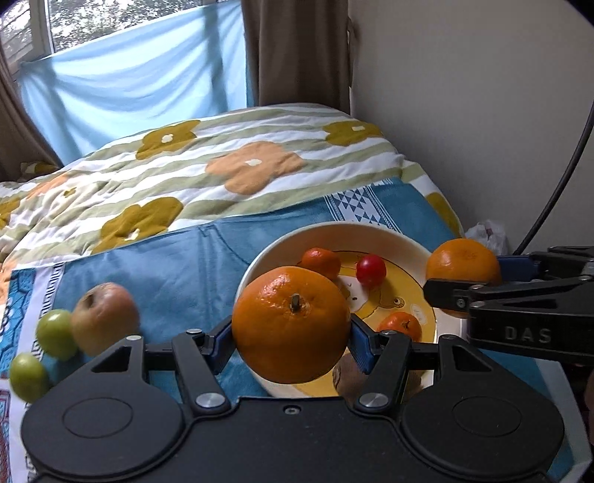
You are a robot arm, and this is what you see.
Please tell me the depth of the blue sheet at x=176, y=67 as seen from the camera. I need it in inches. Its depth is about 43.9 in.
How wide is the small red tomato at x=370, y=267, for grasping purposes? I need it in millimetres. About 30 mm.
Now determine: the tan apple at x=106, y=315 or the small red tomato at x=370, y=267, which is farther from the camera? The small red tomato is deeper.
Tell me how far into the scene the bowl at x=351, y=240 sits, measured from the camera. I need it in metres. Roughly 0.296 m.
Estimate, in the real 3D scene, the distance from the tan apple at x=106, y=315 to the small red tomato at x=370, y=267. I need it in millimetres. Around 245 mm, point to point.
